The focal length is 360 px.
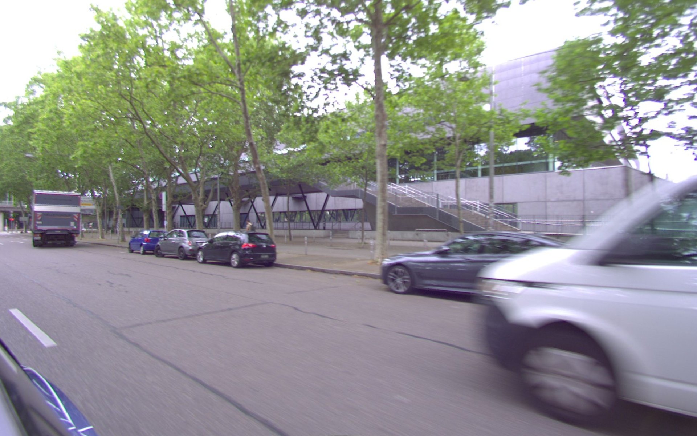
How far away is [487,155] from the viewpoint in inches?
875

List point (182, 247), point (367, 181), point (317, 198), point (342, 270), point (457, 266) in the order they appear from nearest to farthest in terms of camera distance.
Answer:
point (457, 266) < point (342, 270) < point (182, 247) < point (367, 181) < point (317, 198)

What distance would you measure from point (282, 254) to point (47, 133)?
24.8 metres

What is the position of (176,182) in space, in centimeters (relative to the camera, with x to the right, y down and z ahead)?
(-2015, -396, 4371)

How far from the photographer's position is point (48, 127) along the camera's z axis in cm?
3059

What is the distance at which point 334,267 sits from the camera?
13.1 m

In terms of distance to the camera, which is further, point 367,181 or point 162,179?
point 162,179

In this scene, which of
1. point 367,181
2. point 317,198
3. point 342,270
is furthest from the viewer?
point 317,198

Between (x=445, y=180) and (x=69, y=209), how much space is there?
33.4 meters

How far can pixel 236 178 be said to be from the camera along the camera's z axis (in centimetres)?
3264

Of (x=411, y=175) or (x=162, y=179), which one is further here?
(x=162, y=179)

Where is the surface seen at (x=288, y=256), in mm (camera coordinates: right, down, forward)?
(-2658, 1873, 17615)

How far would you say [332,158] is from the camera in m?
24.1

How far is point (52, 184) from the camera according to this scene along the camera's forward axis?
41967mm

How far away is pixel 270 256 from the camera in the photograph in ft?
46.5

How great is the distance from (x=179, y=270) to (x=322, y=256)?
6816 millimetres

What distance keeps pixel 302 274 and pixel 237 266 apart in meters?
2.93

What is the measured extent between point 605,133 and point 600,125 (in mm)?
3323

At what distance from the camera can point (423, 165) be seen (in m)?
20.6

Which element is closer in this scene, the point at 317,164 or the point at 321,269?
the point at 321,269

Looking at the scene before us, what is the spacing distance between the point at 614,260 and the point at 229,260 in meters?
13.2

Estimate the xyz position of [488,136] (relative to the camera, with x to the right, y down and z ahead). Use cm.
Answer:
(868, -467, 2157)

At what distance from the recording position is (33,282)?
962cm
